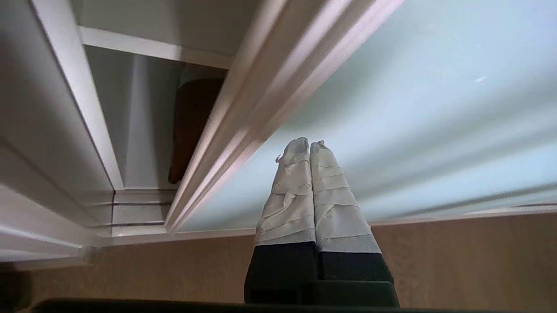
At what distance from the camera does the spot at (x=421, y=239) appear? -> 98.4 centimeters
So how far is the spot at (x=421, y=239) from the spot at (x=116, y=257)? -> 93.1 centimeters
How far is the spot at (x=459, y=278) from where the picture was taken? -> 99.5 centimeters
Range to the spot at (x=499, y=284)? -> 106.8 centimeters
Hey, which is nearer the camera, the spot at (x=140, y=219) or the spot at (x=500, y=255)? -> The spot at (x=140, y=219)
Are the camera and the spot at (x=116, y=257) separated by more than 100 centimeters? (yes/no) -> No
